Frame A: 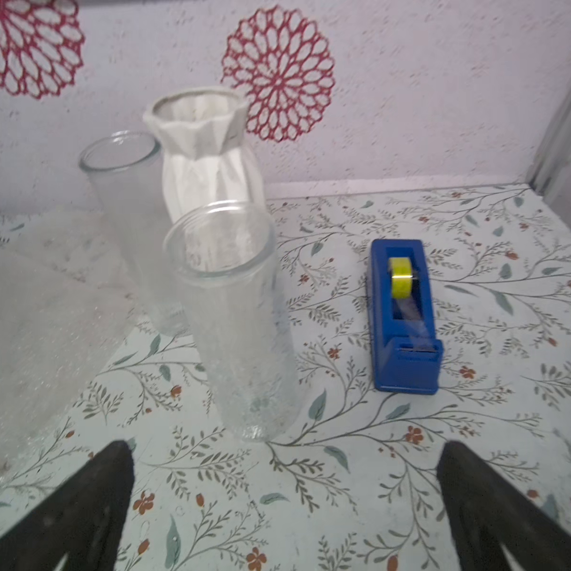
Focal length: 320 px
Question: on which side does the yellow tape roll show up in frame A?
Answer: right

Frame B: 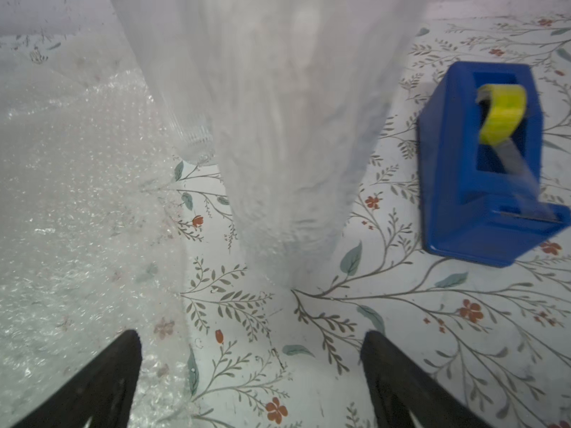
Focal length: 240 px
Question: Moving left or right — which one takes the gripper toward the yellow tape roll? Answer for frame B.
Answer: right

